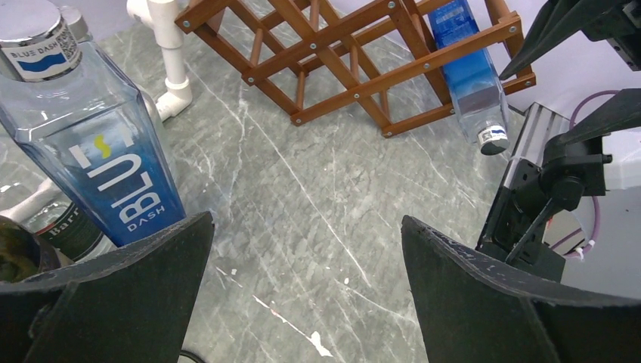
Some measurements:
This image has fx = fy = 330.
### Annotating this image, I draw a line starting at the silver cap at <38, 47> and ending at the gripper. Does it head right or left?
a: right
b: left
a

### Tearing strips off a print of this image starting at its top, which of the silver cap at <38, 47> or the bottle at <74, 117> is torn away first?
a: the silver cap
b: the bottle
a

